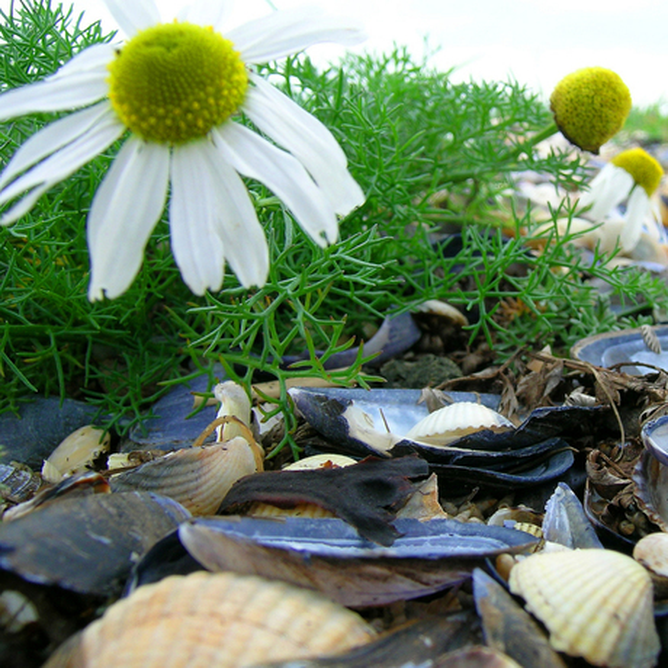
[request] Camera-wise, the white cockle shell at pixel <458, 423> or the dried plant debris at pixel <339, 493>, which is closer?
[reply] Of the white cockle shell at pixel <458, 423> and the dried plant debris at pixel <339, 493>, the one in front from the camera's view is the dried plant debris.
[request] Depth check: which is nearer the camera, the scallop shell at pixel <192, 474> or the seashell at pixel <350, 554>?
[reply] Of the scallop shell at pixel <192, 474> and the seashell at pixel <350, 554>, the lower depth value goes to the seashell.
[request] How far is the white cockle shell at pixel <458, 423> located from the scallop shell at pixel <192, 474>? (Unit: mm)
[reply] Measured point to point, the white cockle shell at pixel <458, 423> and the scallop shell at pixel <192, 474> are 55 millimeters apart.
